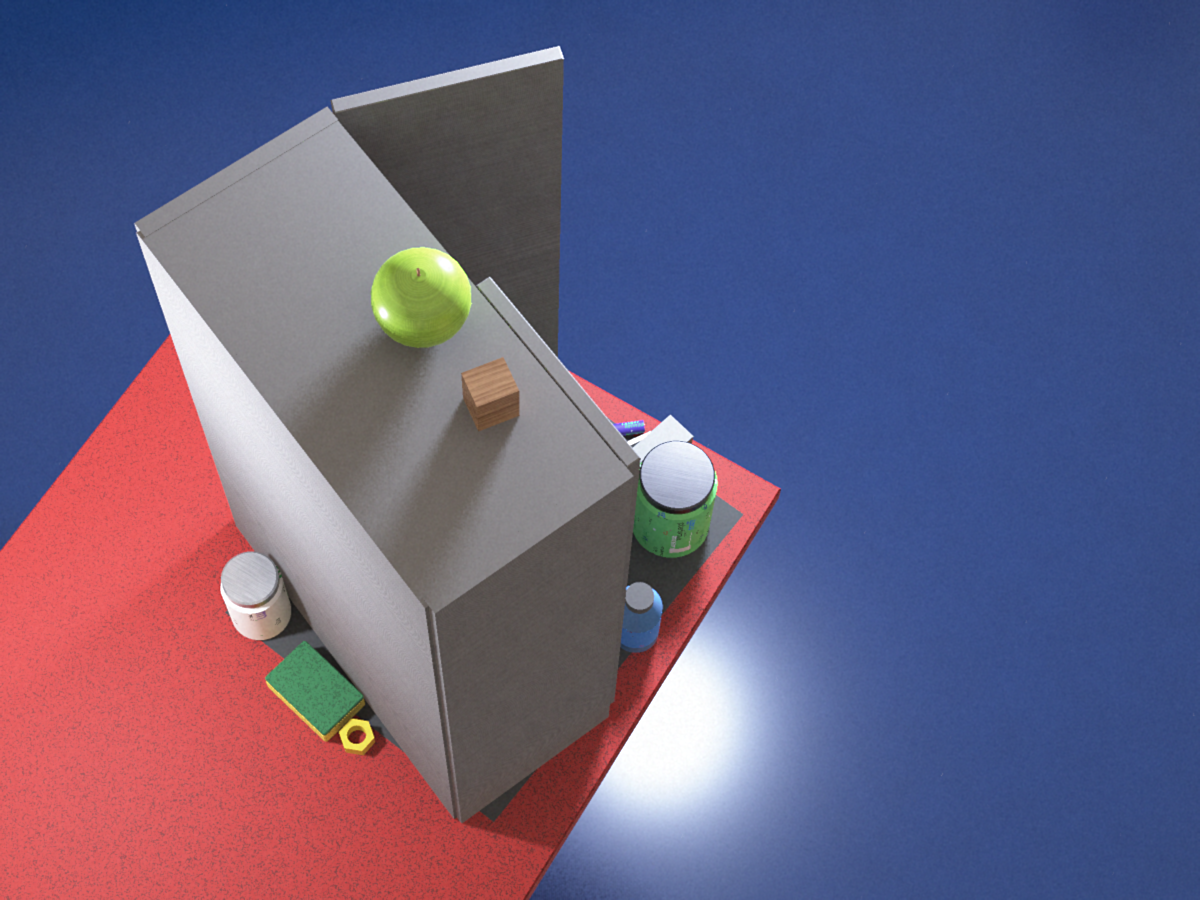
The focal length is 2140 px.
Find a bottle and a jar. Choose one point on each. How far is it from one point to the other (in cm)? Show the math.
Bottle: at (640, 618), depth ≈ 221.4 cm
Jar: at (255, 595), depth ≈ 218.9 cm
Difference in the image plane ≈ 39.5 cm
Depth difference = 221.4 - 218.9 = 2.5 cm
Distance = √(difference in the image plane² + depth difference²) = √(39.5² + 2.5²) = 39.6 cm
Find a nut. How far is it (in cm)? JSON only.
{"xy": [353, 727], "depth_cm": 223.7}
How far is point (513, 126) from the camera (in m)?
1.909
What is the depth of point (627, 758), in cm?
306.2
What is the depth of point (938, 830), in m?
3.031
